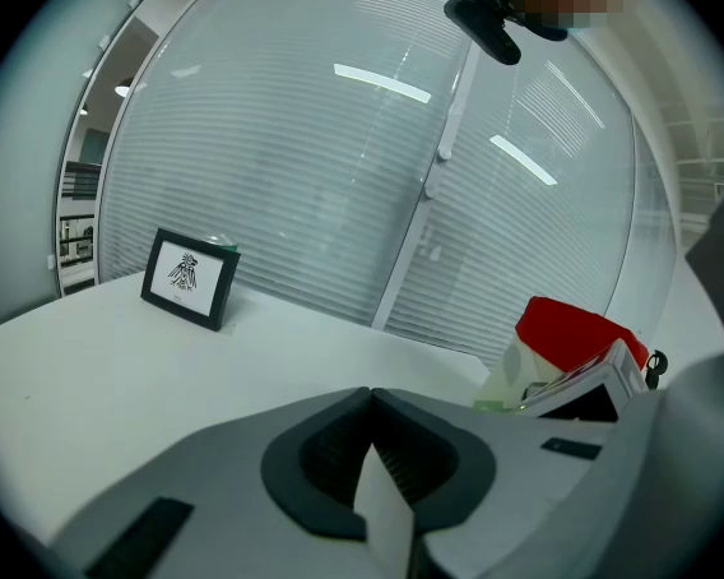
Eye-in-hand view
In terms of distance from the camera, by what margin does the point at column 462, row 278 exceed the point at column 370, row 455 (inches)? 11.6 inches
In terms of distance from the camera, by what margin does the point at column 500, row 226 exceed the point at column 414, row 375 (inches)? 4.5 inches
In terms of distance from the camera, by what margin does the point at column 240, row 262 exceed the point at column 542, row 300 (inches)? 9.3 inches
Could you estimate how far the point at column 253, row 274 is from the camera (inches)? 16.6 inches
Tell me the distance between the point at column 462, row 278 and the point at column 414, row 375. Use inches. 10.9 inches
How much is the distance from the point at column 370, row 455 to the point at column 240, row 262 (inches)? 17.8 inches
How long would a straight line from the point at column 500, row 226 to the point at column 542, row 300 be (inches)? 12.7 inches
